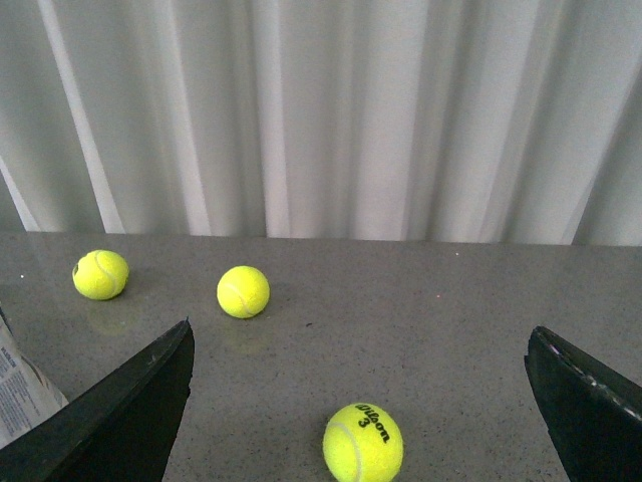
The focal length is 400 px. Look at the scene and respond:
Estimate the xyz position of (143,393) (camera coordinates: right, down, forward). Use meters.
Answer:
(-0.034, 0.028, 0.077)

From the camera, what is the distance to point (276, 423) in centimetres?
39.4

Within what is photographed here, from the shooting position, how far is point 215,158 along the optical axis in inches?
25.55

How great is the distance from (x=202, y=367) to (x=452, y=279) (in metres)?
0.384

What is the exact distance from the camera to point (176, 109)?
603 millimetres

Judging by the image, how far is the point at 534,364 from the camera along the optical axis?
97mm

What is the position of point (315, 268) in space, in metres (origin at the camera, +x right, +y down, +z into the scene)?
(-0.009, 0.036, 0.633)

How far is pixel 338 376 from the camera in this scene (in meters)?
0.446

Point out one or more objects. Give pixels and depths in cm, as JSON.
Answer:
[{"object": "ball", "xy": [363, 442], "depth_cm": 32.0}]

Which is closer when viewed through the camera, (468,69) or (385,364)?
(385,364)

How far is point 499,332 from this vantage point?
0.513 m

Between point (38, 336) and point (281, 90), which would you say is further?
point (281, 90)

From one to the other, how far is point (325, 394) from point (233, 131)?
1.427 ft

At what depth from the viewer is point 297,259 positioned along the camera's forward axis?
0.655 m

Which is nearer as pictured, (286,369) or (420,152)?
(286,369)

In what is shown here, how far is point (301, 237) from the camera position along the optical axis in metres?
0.721

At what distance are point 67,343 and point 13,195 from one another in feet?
1.126

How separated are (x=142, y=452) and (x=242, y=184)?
647mm
